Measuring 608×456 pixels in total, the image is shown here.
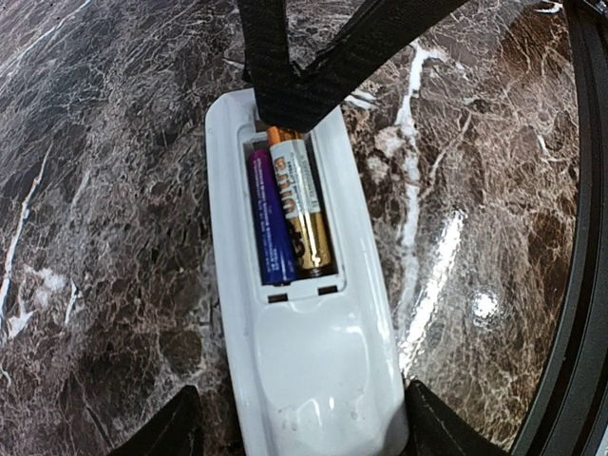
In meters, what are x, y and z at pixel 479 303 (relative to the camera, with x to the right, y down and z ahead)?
(0.066, 0.027, 0.103)

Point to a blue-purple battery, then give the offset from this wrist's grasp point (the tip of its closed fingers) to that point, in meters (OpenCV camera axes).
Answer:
(269, 223), offset (-0.010, -0.056, 0.000)

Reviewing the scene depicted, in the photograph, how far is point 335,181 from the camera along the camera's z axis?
0.320 ft

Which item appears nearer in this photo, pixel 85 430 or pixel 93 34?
pixel 85 430

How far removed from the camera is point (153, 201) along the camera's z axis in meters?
0.117

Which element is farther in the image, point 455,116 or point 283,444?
point 455,116

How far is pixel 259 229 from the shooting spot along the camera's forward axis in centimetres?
9.3

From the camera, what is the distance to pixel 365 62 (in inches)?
2.75

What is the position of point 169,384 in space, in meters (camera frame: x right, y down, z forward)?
(-0.043, 0.053, 0.097)

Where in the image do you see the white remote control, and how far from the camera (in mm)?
(313, 381), 79 mm

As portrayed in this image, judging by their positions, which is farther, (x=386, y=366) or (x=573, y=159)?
(x=573, y=159)

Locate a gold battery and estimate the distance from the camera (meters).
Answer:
[306,214], 0.092 meters

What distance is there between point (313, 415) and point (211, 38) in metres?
0.167

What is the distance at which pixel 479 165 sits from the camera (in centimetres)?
11.9

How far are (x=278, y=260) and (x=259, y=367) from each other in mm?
29

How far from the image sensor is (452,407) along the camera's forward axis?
0.305ft

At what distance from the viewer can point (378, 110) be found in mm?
127

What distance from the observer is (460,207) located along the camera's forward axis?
11.4 cm

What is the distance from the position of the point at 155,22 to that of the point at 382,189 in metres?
0.157

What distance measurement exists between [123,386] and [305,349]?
71mm
